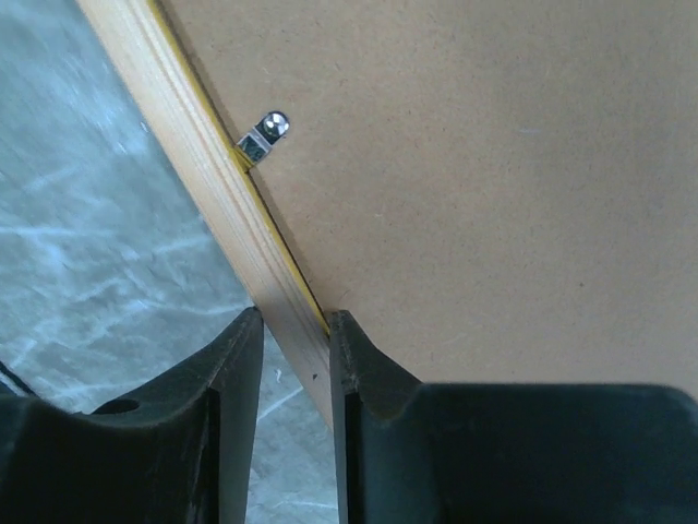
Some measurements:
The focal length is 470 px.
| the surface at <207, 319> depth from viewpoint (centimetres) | 17.8 |
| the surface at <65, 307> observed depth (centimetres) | 17.1 |
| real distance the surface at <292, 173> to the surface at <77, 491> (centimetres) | 12.3 |
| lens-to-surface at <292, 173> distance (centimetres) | 15.2 |
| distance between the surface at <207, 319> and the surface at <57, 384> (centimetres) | 7.1 |
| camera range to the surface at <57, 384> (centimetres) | 18.4 |
